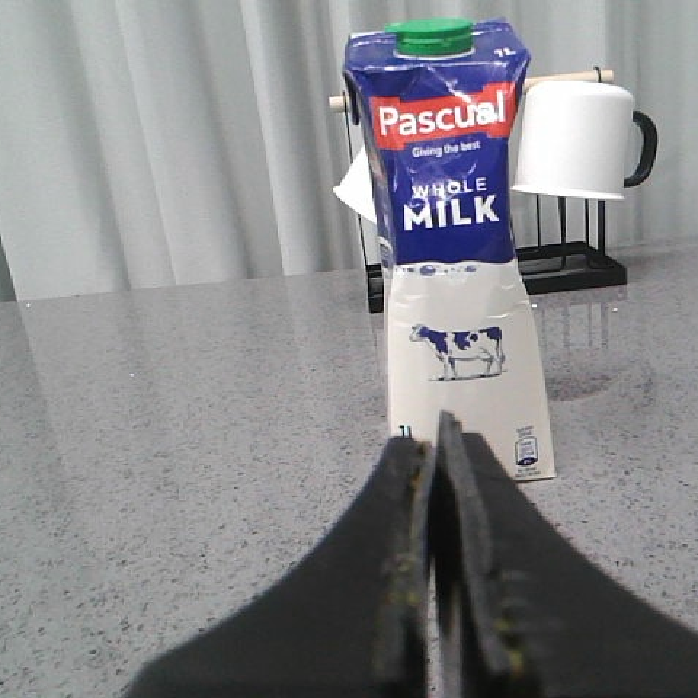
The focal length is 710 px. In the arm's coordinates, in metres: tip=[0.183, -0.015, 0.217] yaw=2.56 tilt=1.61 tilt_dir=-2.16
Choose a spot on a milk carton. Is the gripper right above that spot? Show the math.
Milk carton: pixel (434, 83)
Going straight down, the gripper lands: below the picture
Error right in the picture ≈ 0.004 m
Error up in the picture ≈ 0.182 m
Picture right, in the arm's axes = (cos(yaw), sin(yaw)) = (cos(2.56), sin(2.56)) = (-0.836, 0.549)
Picture up, in the arm's axes = (-sin(yaw), cos(yaw)) = (-0.549, -0.836)
Move = error right · picture right + error up · picture up = 0.004 · (-0.836, 0.549) + 0.182 · (-0.549, -0.836) = (-0.103, -0.150) m
Target = tip + move = (0.183, -0.015) + (-0.103, -0.150) = (0.080, -0.165) m
Length of the move = √((-0.103)² + (-0.150)²) = 0.182 m
Lined up (within 0.02 m)? 0.182 ≥ 0.02, so no
